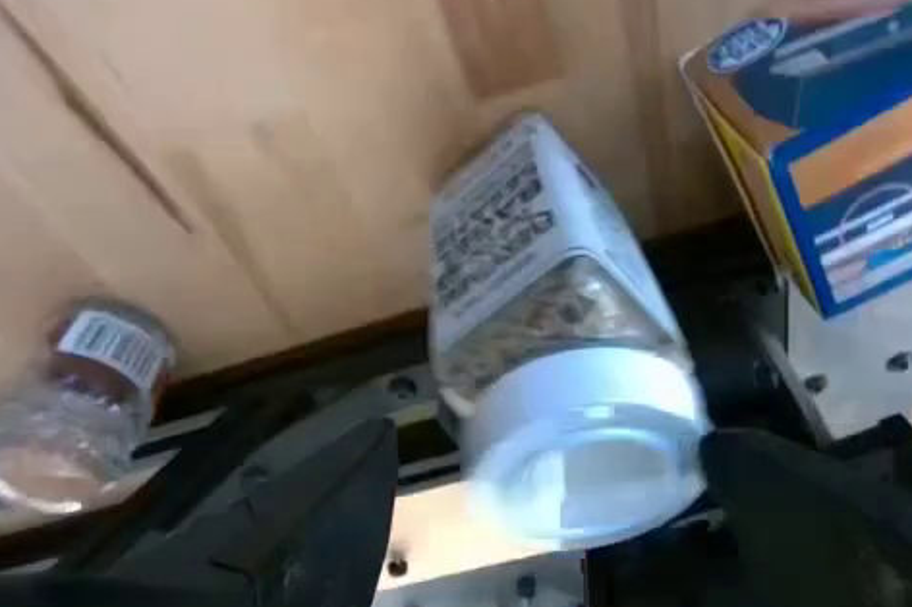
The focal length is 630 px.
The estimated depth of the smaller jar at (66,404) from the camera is 17.7 cm.
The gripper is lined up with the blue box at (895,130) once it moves 6.9 cm right and 5.1 cm up.
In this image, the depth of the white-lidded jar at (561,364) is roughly 10.8 cm.
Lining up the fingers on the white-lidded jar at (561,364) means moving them 0.0 cm left and 1.3 cm up.
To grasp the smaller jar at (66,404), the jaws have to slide left.
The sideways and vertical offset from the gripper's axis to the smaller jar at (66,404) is 13.5 cm left and 2.4 cm down.
